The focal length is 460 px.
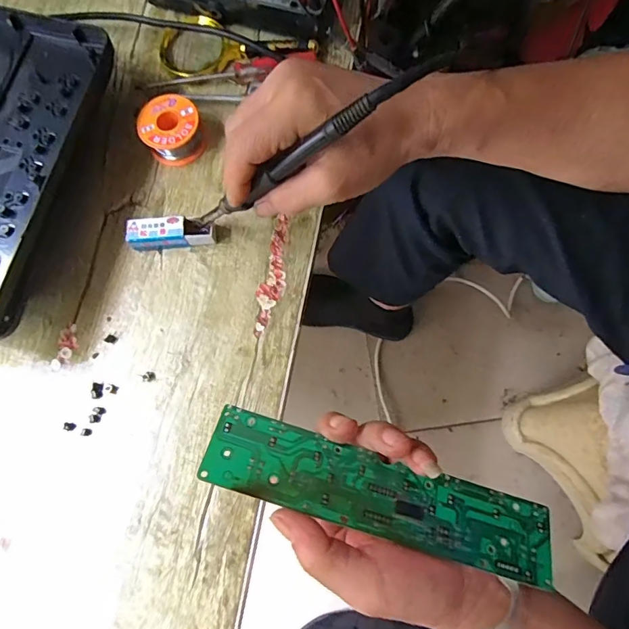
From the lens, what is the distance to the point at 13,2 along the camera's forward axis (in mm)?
483

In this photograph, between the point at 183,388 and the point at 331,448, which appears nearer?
the point at 331,448

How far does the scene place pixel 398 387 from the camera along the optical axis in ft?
2.73

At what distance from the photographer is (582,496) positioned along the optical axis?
65.7cm

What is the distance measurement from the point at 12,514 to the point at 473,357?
28.33 inches

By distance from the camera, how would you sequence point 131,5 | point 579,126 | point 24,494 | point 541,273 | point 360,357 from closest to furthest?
point 579,126
point 24,494
point 541,273
point 131,5
point 360,357

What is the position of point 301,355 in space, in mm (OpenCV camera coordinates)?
(-23, 75, 838)

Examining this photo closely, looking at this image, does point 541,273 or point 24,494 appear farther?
point 541,273

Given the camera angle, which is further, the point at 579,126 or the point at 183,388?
the point at 183,388

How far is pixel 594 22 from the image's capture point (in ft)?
2.56

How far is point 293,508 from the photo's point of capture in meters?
0.26

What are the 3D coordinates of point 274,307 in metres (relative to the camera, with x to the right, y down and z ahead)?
(-0.033, -0.006, 0.382)

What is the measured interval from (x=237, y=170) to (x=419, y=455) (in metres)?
0.20

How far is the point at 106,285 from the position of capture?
0.40 m

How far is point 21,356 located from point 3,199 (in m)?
0.13

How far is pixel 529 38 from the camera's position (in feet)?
2.54

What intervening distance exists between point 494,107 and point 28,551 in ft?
1.51

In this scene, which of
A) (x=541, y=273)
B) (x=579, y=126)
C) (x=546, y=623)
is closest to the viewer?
(x=546, y=623)

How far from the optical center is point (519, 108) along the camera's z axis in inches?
11.45

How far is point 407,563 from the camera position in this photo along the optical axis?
0.811 ft

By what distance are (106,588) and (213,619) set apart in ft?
0.27

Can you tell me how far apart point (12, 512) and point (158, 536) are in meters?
0.12

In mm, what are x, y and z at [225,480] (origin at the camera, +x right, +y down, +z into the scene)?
(-50, 93, 257)
